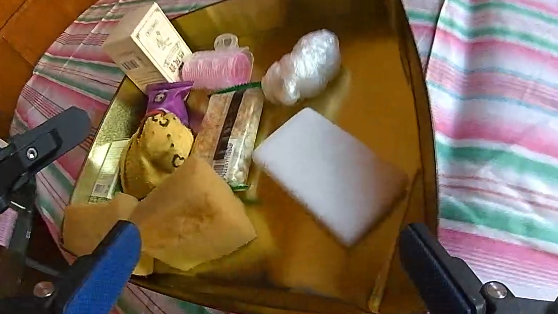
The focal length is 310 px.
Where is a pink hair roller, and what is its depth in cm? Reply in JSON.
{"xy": [218, 68], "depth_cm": 27.9}
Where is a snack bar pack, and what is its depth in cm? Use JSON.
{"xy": [233, 134], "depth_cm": 23.6}
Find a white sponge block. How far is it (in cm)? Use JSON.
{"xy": [329, 174], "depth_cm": 18.9}
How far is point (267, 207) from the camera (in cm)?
22.1
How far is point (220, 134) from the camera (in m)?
0.241
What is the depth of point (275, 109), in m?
0.260
